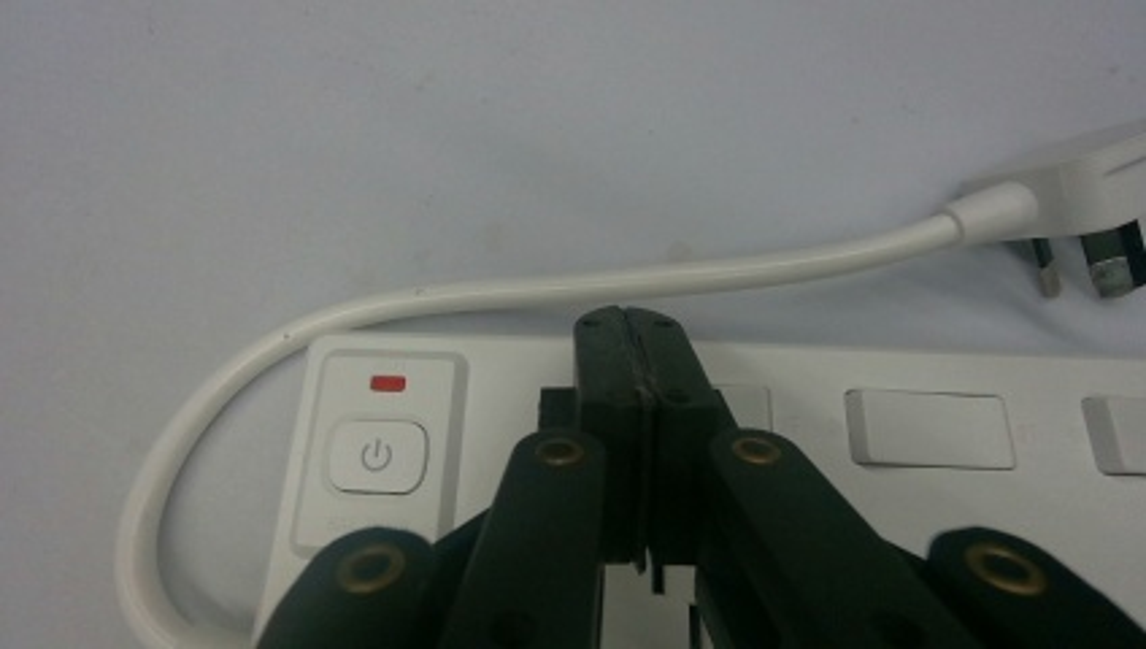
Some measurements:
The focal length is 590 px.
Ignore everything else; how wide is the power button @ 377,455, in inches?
0.7
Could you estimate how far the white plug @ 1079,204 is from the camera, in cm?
11.8
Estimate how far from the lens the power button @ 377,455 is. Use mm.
108
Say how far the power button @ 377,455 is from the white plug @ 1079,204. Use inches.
5.8
